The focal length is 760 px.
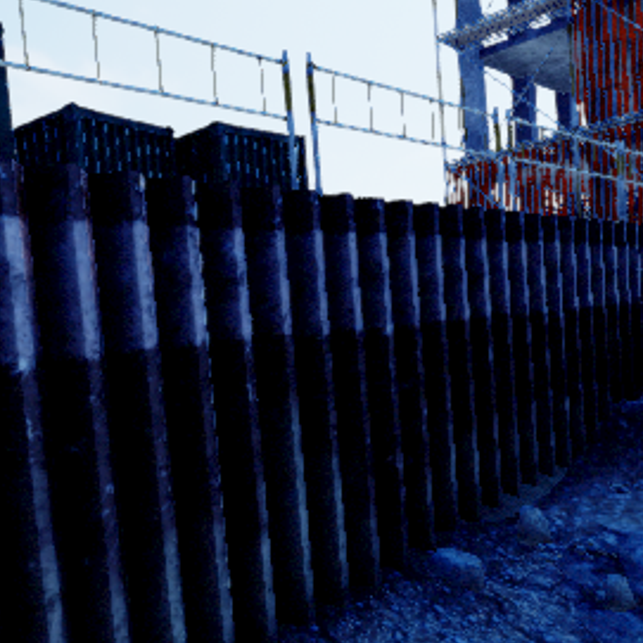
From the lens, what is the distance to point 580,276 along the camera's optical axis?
11536 mm

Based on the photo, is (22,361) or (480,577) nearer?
(22,361)

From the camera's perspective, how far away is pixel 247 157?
1432 centimetres

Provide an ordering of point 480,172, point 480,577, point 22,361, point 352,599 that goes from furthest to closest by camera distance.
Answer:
point 480,172 > point 480,577 > point 352,599 > point 22,361

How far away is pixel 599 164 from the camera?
79.1ft

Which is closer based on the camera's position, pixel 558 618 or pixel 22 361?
pixel 22 361

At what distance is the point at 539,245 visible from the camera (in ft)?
34.0

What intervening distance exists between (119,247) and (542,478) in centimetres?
697

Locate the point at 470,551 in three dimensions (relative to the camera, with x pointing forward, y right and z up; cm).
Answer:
(799, 145, -238)

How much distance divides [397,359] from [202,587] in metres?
3.30

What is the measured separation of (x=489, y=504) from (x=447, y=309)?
232cm

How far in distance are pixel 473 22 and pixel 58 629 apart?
990 inches

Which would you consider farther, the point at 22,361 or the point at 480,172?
the point at 480,172

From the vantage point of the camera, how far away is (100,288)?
506cm

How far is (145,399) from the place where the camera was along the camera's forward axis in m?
5.13

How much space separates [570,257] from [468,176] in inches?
619

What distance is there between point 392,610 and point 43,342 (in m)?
4.08

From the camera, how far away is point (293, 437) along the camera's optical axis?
6.33 metres

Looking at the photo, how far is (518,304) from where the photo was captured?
993 centimetres

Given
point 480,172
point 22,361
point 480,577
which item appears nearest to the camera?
point 22,361

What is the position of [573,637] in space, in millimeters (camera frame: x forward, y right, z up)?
(6997, 2137, -2803)

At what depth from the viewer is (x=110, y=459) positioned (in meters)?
4.84

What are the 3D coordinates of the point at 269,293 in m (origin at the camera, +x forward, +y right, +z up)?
(6.33, -0.47, 0.21)
